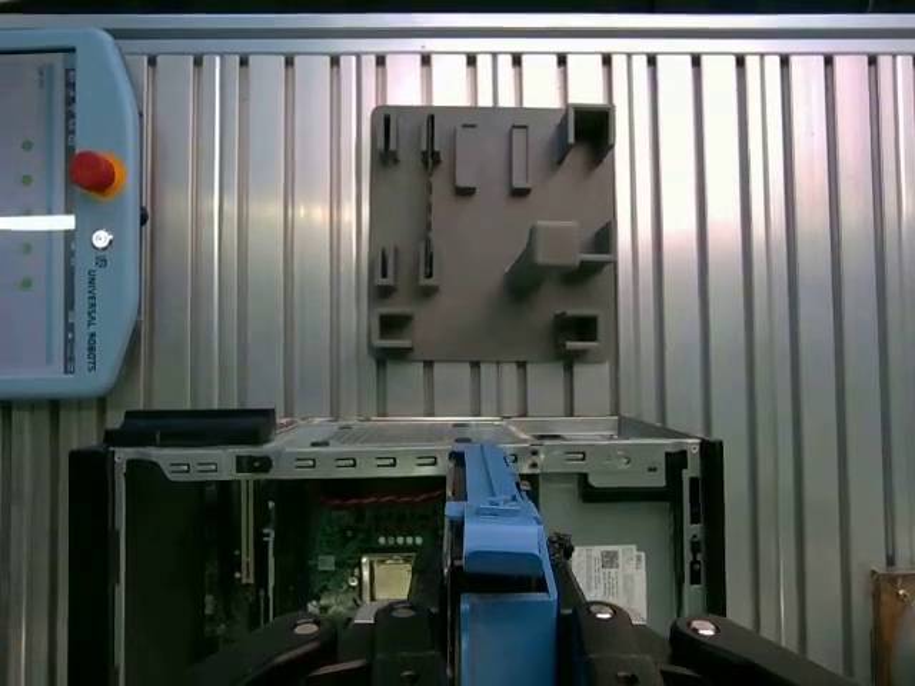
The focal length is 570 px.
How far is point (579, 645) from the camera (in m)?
0.104
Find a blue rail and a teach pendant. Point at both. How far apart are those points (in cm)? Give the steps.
Blue rail: pixel (496, 549), depth ~ 12.9 cm
Teach pendant: pixel (57, 215), depth ~ 44.3 cm
Gap in the image plane ~ 35.8 cm
Depth gap = 44.3 - 12.9 = 31.4 cm
Straight-line distance = sqrt(gap in the image plane**2 + depth gap**2) = sqrt(35.8**2 + 31.4**2) = 47.6 cm
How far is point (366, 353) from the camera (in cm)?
47.8
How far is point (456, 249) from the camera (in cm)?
47.5
